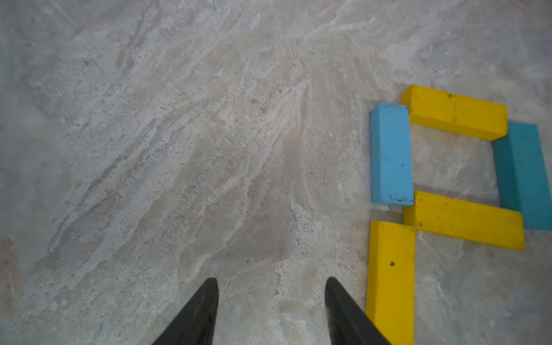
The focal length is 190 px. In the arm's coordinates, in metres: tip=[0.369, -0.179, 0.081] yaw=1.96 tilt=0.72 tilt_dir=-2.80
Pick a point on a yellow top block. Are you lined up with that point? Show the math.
Yellow top block: at (440, 214)
Where the gripper would land if lowered vertically: (269, 261)
Error right in the image: about 0.141 m
Error up in the image: about 0.034 m
Image right, in the arm's axes = (cos(yaw), sin(yaw)) = (cos(1.96), sin(1.96)) = (-0.379, 0.925)
Image up, in the arm's axes = (-sin(yaw), cos(yaw)) = (-0.925, -0.379)
Move = error right * image right + error up * image up = 0.141 * (-0.379, 0.925) + 0.034 * (-0.925, -0.379) = (-0.085, 0.118) m
Target = tip + move = (0.369, -0.179) + (-0.085, 0.118) = (0.284, -0.061) m
Distance to move = sqrt((-0.085)^2 + 0.118^2) = 0.145 m
Lined up (within 0.02 m)? 0.145 >= 0.02, so no
